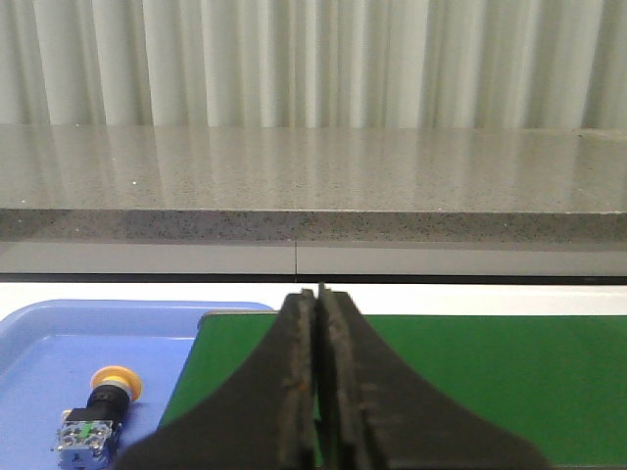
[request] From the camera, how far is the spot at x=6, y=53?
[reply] 108 cm
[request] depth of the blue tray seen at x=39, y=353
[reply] 45 cm
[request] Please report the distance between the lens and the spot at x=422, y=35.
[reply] 102 cm
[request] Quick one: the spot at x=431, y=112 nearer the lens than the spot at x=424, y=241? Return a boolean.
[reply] false
